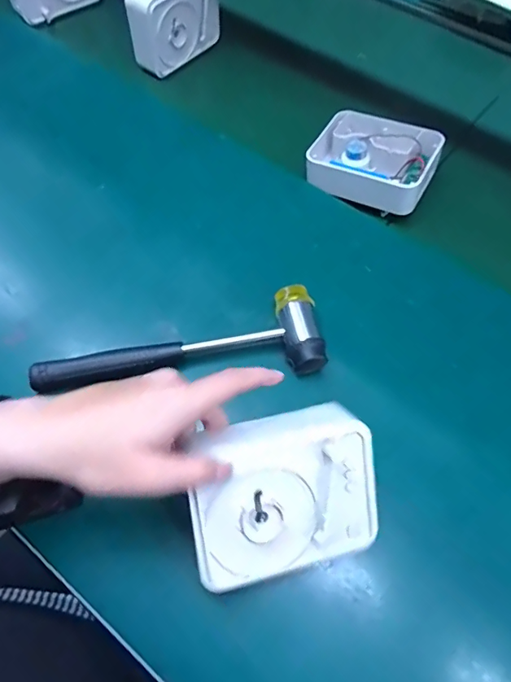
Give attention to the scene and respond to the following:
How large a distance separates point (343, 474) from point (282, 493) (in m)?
0.043

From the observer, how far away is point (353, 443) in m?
0.312

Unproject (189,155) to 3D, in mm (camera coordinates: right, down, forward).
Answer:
(-79, -221, 560)

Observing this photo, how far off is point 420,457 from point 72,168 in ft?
1.688

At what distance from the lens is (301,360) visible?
0.402 meters

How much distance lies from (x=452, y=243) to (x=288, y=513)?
0.368m

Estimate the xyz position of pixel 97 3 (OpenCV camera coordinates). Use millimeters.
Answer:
(-241, -513, 713)

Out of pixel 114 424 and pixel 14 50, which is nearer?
pixel 114 424

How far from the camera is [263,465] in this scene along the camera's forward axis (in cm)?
29.9

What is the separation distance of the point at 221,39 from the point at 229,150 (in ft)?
0.729

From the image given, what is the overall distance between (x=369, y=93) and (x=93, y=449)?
1.926 ft

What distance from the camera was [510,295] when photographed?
506mm

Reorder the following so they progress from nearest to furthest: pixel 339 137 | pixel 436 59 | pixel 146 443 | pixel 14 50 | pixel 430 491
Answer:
pixel 146 443
pixel 430 491
pixel 339 137
pixel 14 50
pixel 436 59

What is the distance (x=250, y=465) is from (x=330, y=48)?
0.843 m

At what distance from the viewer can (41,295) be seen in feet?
1.759

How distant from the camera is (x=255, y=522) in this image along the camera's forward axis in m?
0.301

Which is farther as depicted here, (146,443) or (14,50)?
(14,50)

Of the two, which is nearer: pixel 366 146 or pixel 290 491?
pixel 290 491

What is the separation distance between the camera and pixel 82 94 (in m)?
0.595

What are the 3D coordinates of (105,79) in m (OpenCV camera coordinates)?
(-0.192, -0.335, 0.601)

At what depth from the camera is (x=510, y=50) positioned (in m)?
0.684

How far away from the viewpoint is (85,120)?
1.894ft

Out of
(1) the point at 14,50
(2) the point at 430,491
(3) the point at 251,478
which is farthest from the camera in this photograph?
(1) the point at 14,50
